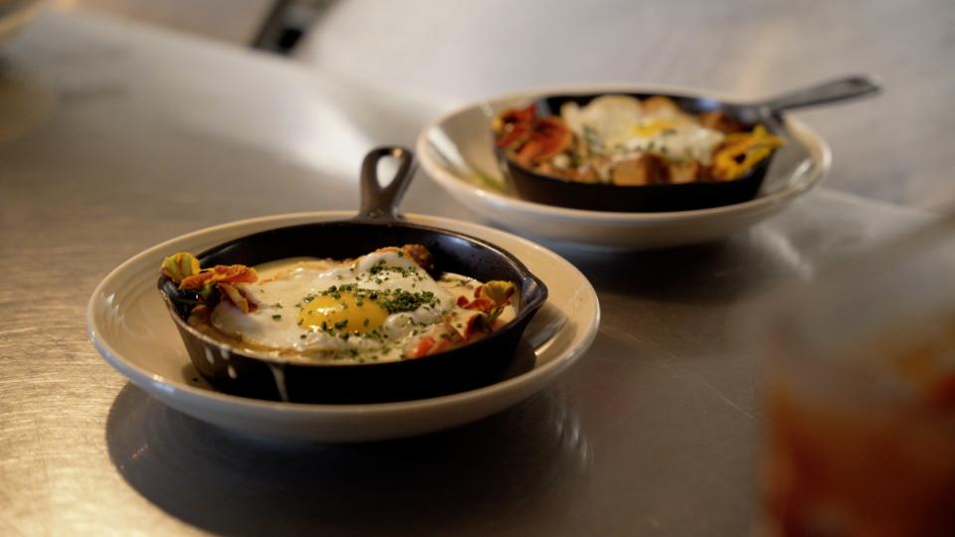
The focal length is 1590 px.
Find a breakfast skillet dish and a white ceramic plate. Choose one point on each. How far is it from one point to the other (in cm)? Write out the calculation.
Breakfast skillet dish: at (343, 304), depth ≈ 69.6 cm
White ceramic plate: at (178, 383), depth ≈ 64.0 cm
Difference in the image plane ≈ 6.9 cm
Depth difference = 69.6 - 64.0 = 5.6 cm
Distance = √(difference in the image plane² + depth difference²) = √(6.9² + 5.6²) = 8.9 cm
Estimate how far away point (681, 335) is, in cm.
80.7
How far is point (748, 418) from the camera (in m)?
0.720
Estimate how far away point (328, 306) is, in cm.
69.6
